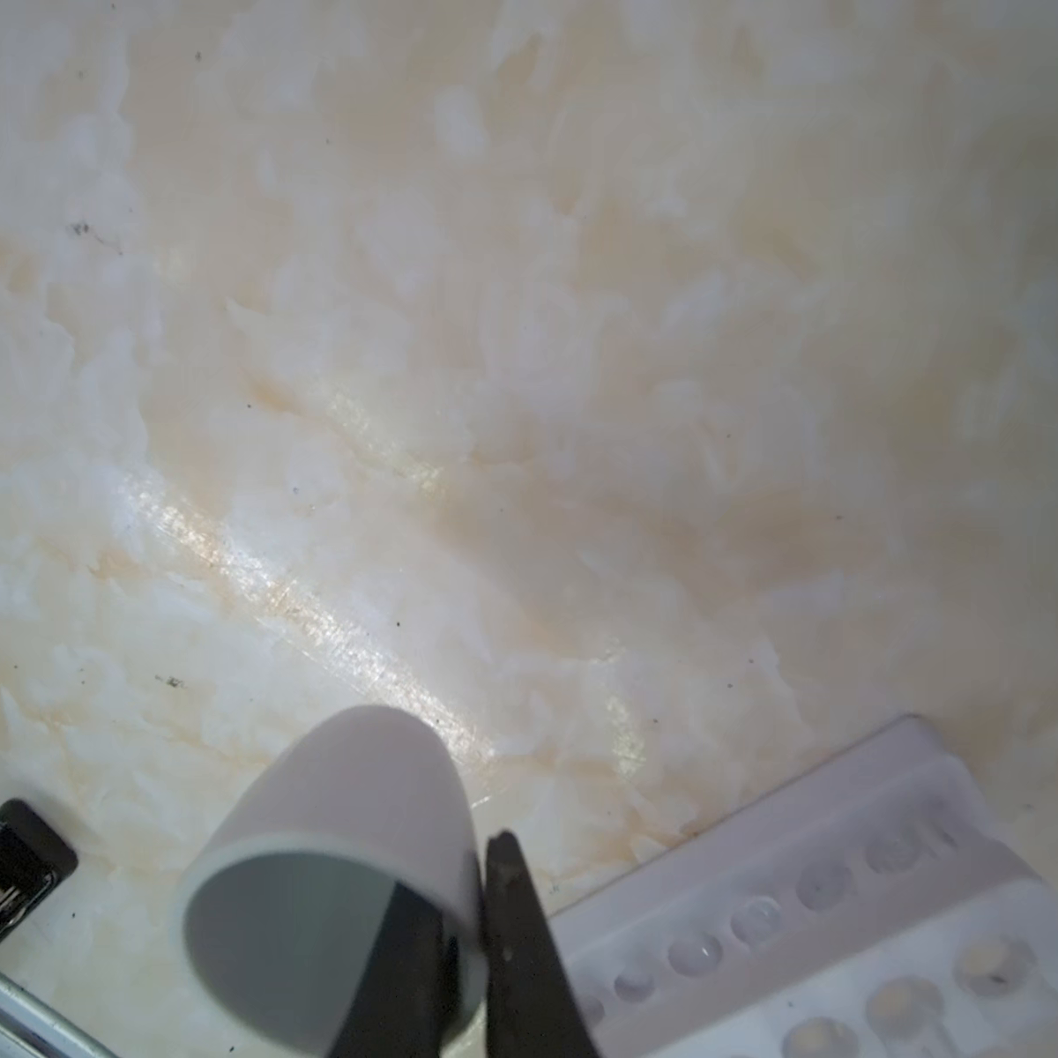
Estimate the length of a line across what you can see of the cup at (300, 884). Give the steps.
Real span ~ 4.0 cm
Opposite edges: (180, 898), (478, 865)
Span in pixels = sqrt((478 - 180)**2 + (898 - 865)**2) = 300 px
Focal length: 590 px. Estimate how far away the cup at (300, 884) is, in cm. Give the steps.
Distance from the camera = focal length * real span / span in pixels = 590 * 4.0 / 300 = 7.9 cm
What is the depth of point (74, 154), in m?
0.166
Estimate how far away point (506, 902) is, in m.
0.077
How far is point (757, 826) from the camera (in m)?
0.180
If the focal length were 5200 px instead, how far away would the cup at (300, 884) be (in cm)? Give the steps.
Distance from the camera = focal length * real span / span in pixels = 5200 * 4.0 / 300 = 69.3 cm
